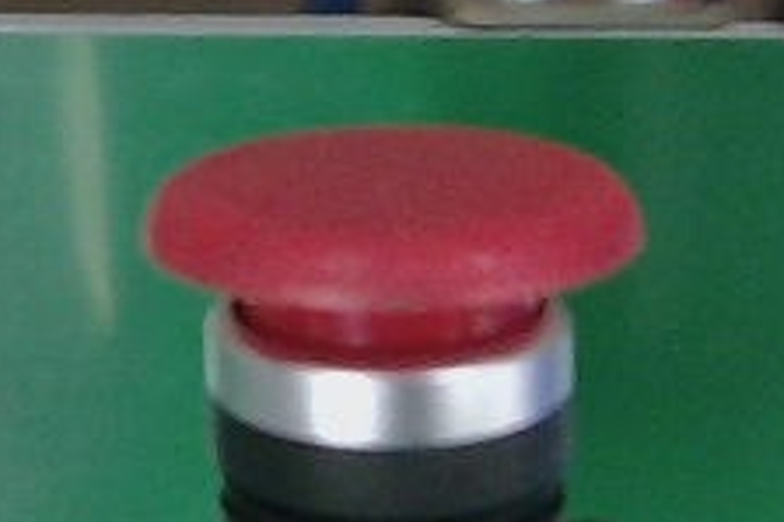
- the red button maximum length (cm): 4.1
